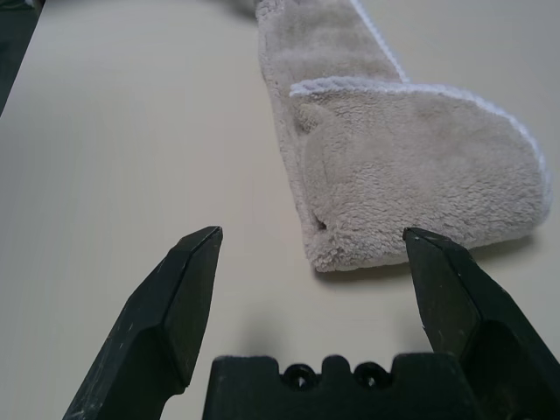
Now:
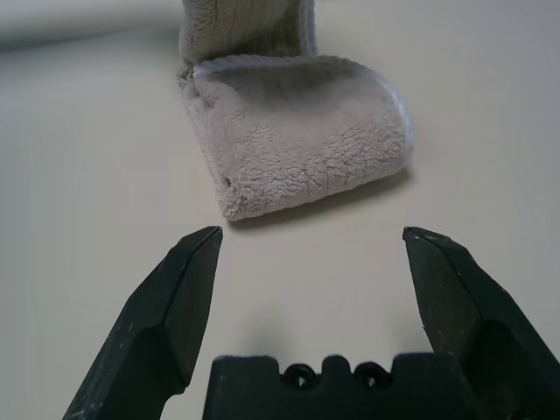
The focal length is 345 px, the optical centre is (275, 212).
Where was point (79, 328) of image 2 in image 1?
hidden
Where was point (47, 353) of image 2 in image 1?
hidden
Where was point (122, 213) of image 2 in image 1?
hidden
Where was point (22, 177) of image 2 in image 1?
[92, 182]
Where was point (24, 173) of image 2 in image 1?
[95, 179]
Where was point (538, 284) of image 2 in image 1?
out of view
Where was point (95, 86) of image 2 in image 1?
[170, 90]
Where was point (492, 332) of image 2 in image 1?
on the gripper
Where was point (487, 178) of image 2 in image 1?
out of view
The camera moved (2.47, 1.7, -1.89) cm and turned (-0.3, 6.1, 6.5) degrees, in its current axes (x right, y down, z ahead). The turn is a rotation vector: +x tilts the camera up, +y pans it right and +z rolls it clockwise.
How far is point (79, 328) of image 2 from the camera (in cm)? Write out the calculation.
Match in image 1: hidden, so can't triangulate
Estimated depth ≈ 16.3 cm
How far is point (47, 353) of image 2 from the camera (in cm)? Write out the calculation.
Match in image 1: hidden, so can't triangulate
Estimated depth ≈ 15.5 cm
